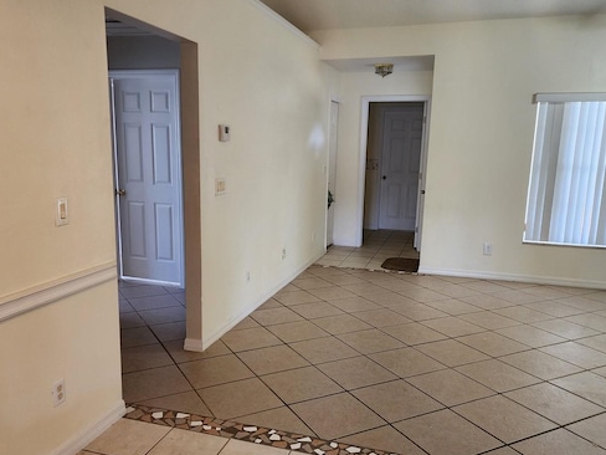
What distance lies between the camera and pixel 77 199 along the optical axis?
85.5 inches

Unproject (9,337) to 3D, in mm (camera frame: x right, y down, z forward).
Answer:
(-1142, 427, 1863)

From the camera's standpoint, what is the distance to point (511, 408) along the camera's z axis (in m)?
2.78

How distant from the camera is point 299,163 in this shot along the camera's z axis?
5.24 m

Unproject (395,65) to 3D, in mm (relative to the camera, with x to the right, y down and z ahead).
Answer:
(1129, -1982, 6030)

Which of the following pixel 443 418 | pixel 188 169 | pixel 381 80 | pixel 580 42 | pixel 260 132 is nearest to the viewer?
pixel 443 418

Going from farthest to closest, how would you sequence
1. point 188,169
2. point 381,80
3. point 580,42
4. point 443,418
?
point 381,80
point 580,42
point 188,169
point 443,418

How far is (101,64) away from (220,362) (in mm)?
1960

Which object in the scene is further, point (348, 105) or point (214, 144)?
point (348, 105)

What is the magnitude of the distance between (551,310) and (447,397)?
85.7 inches

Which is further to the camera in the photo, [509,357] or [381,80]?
[381,80]

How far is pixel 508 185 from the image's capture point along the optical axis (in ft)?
17.6

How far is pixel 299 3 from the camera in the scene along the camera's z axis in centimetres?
494

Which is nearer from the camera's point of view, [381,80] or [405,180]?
[381,80]

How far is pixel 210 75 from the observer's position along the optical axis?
10.7ft

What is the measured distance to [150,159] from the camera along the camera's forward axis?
4830mm

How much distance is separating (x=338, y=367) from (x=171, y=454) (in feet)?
4.25

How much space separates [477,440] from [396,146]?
6.62 metres

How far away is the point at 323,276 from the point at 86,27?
3.80 m

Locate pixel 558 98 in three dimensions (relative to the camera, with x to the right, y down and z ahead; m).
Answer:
(2.61, -1.32, 5.08)

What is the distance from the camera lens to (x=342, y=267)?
5887 mm

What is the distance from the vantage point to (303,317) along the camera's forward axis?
4.13m

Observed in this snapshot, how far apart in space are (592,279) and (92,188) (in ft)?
16.7
